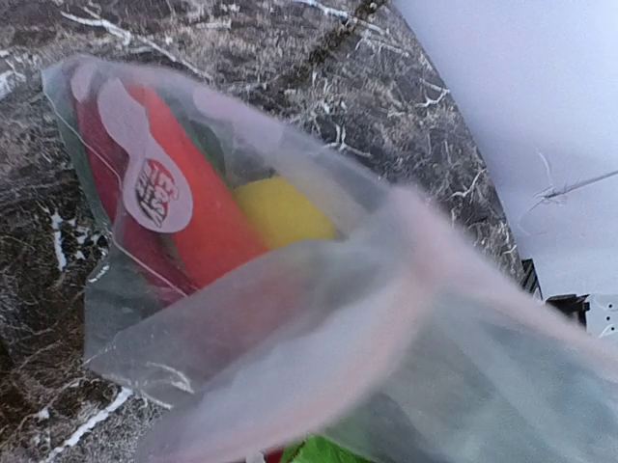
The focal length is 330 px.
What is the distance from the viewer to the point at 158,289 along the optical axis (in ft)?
0.66

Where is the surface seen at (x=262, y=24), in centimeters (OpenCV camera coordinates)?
(-4.5, -24.4, 33.5)

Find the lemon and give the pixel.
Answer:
(280,212)

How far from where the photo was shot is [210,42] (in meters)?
0.29

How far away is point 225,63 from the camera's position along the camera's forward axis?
290 mm

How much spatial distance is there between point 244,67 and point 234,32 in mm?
52

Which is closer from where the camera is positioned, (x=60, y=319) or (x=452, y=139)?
(x=60, y=319)

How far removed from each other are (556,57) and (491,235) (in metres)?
0.39

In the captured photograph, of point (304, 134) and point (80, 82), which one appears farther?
point (304, 134)

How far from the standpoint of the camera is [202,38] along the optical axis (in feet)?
0.93

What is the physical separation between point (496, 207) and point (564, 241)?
0.20 m

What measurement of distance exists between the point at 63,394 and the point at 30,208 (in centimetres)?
12.3

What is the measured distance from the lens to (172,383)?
18.7 cm

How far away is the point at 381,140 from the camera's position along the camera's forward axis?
0.39m

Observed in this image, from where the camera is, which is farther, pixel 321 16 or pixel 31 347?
pixel 321 16

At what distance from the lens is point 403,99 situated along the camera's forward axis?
458 millimetres

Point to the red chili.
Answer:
(208, 227)

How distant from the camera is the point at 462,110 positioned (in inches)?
25.04

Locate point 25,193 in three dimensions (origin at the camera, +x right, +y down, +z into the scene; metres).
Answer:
(-0.186, -0.027, 0.169)
